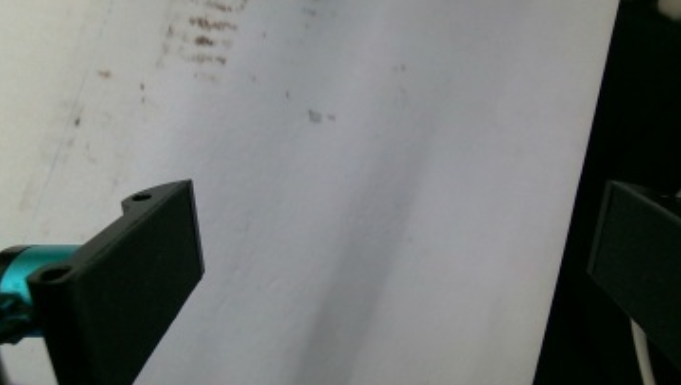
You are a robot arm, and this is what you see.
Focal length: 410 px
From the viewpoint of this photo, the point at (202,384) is 0.229 m away.
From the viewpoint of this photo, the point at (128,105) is 0.243 m away.
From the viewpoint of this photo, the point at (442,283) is 0.234 m away.
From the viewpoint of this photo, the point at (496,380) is 0.230 m away.
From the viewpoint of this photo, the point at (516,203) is 0.239 m away.
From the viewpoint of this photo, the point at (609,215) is 0.090 m away.
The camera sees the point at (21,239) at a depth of 0.236 m.
